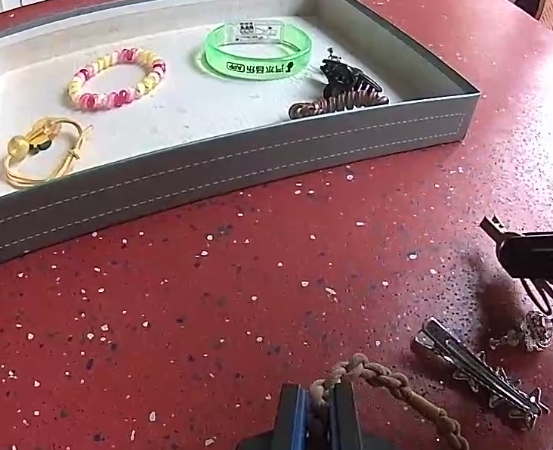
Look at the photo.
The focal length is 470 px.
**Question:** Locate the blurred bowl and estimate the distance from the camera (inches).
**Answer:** not found

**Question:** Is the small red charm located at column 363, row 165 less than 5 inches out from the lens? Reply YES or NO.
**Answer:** not visible

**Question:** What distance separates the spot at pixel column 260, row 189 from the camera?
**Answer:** about 9.2 inches

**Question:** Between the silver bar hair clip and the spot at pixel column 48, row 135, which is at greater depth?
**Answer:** the spot at pixel column 48, row 135

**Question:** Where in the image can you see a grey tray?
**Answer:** column 208, row 173

